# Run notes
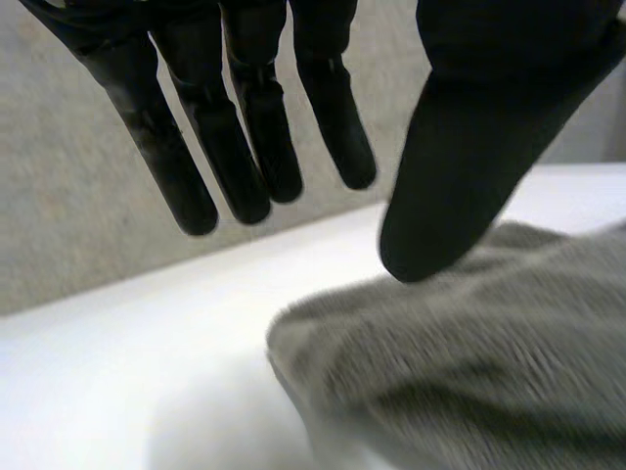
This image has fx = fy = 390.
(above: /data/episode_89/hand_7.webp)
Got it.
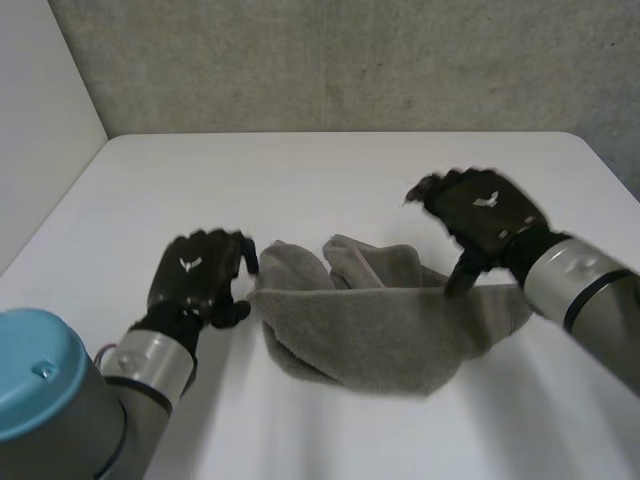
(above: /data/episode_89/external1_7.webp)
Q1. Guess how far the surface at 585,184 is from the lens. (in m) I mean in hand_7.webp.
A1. 0.605 m.

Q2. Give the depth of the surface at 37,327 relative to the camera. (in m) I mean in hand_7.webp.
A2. 0.555 m.

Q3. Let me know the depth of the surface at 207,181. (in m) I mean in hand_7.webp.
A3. 0.707 m.

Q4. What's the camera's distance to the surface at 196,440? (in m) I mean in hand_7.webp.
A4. 0.300 m.

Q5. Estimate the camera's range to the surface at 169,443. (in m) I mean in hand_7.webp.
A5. 0.303 m.

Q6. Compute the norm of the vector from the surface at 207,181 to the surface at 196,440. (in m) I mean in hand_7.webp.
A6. 0.495 m.

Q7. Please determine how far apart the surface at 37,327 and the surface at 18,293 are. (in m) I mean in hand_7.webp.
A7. 0.109 m.

